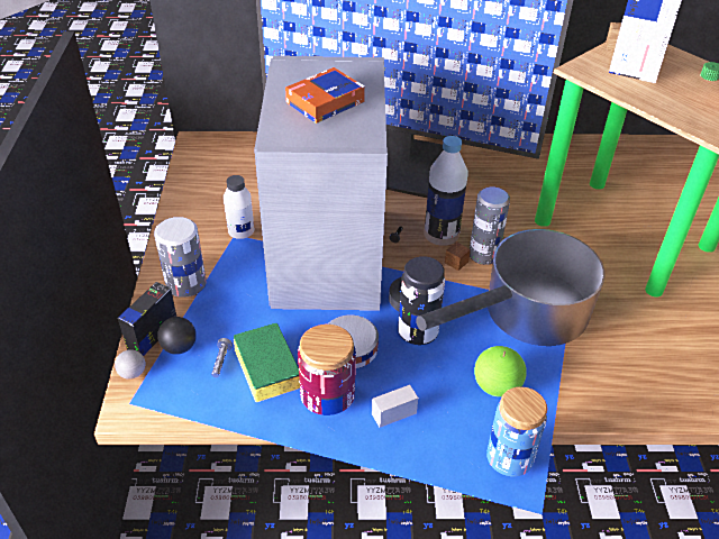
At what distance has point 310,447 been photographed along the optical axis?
1069mm

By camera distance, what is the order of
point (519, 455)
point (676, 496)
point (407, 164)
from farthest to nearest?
point (676, 496) → point (407, 164) → point (519, 455)

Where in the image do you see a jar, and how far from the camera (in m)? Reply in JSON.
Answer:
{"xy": [420, 298], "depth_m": 1.124}

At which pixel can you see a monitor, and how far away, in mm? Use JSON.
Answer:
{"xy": [436, 69], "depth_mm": 1369}

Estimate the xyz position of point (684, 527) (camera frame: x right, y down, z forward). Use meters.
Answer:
(0.761, 0.603, 1.821)

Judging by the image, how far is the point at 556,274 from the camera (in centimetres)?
130.8

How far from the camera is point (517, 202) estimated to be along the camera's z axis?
146.1 cm

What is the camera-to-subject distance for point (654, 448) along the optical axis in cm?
197.5

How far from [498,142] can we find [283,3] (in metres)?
0.458

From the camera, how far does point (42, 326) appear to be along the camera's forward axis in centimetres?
132.7

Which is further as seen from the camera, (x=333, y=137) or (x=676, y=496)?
(x=676, y=496)

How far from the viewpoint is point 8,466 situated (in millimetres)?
1196

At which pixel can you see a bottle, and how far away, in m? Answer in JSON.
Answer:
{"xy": [238, 208], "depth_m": 1.326}

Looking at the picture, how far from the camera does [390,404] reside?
1.076m

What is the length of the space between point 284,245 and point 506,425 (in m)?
0.417

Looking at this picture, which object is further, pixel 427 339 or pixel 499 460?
pixel 427 339

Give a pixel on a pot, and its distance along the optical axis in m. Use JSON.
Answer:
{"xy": [537, 277], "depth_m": 1.309}

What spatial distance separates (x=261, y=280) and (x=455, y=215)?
1.141 ft

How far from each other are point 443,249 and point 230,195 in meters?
0.378

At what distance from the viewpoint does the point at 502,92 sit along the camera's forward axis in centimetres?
135.9

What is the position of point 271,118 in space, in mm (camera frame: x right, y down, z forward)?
(-125, -214, 1100)
